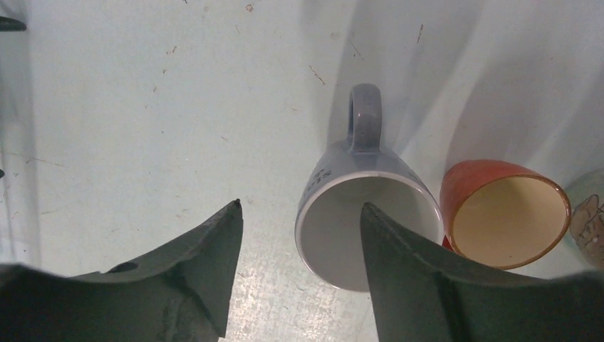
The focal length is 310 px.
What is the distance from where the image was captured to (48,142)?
0.23m

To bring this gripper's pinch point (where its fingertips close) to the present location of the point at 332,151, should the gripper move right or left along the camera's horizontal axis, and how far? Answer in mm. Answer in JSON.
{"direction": "right", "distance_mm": 19}

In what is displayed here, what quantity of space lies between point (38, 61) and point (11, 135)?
0.07m

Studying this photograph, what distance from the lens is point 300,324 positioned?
29.6cm

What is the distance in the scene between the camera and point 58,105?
0.717ft

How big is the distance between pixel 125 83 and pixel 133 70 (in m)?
0.01

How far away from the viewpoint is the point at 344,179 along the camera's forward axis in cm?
13.4

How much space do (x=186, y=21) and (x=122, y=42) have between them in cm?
4.6

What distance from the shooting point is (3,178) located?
24.8 centimetres

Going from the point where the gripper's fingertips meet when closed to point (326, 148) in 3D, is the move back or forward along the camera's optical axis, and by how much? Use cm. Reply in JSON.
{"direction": "forward", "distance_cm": 7.0}

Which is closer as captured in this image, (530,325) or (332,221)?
(530,325)

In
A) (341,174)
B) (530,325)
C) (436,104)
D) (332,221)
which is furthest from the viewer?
(436,104)

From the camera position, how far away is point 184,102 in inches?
8.34

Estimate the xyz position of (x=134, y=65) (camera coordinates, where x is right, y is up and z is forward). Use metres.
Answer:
(-0.114, 0.071, 0.203)

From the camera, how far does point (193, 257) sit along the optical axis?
8.2 centimetres

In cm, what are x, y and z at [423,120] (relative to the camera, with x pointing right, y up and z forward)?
(8.0, 3.4, 20.7)

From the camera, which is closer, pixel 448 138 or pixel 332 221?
pixel 332 221

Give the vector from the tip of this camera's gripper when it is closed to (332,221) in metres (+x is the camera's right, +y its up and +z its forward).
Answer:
(0.018, -0.013, 0.032)

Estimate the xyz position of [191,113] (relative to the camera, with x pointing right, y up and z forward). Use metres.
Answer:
(-0.080, 0.040, 0.215)

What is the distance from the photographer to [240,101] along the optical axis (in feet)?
0.69

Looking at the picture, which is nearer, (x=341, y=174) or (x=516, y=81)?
(x=341, y=174)

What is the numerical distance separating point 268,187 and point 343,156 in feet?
0.31

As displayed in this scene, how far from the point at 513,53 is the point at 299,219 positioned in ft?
0.55

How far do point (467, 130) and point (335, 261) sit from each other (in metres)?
0.13

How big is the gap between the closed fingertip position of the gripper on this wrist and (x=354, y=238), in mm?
50

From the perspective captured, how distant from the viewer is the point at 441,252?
86mm

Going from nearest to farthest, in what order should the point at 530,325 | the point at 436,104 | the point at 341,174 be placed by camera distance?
the point at 530,325 → the point at 341,174 → the point at 436,104
